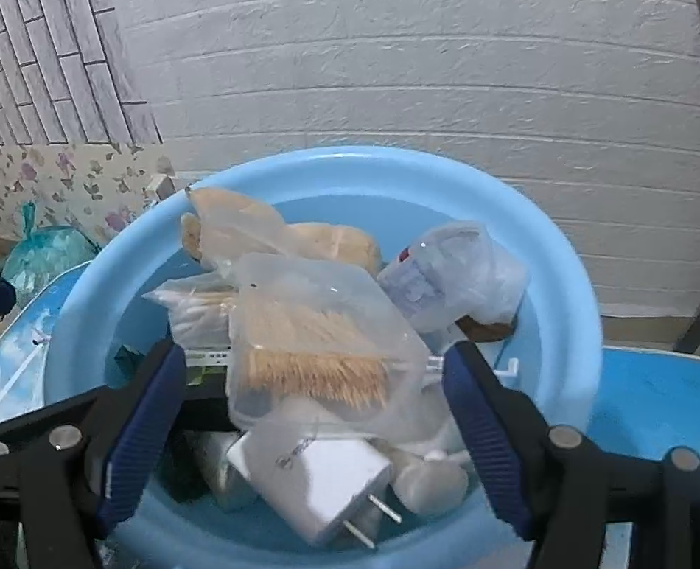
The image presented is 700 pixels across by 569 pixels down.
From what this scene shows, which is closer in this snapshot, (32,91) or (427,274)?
(427,274)

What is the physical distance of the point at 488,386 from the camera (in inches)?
3.61

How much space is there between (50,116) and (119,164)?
21.5cm

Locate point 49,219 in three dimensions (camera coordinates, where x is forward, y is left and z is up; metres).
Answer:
(1.094, 0.873, 0.166)

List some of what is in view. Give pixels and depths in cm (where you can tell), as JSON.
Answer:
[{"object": "clear bottle", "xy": [438, 275]}, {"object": "white charger plug", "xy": [320, 481], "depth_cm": 13.4}, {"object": "light blue basin", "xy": [564, 290], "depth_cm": 18.2}]

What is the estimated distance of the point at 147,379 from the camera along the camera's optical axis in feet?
0.31

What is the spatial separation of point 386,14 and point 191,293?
19.46 inches

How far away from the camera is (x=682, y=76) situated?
0.46 m

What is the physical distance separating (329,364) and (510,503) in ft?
0.32

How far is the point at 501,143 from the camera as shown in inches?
24.53

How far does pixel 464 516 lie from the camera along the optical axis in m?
0.12

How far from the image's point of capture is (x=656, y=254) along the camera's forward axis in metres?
0.69

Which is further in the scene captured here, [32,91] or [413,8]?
[32,91]

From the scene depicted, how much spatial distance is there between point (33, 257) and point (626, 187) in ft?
4.21

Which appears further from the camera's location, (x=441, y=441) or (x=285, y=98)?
(x=285, y=98)

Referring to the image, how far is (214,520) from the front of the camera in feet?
0.61

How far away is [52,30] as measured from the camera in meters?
0.63

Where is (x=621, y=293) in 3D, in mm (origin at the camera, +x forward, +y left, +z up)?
(774, -533, -34)
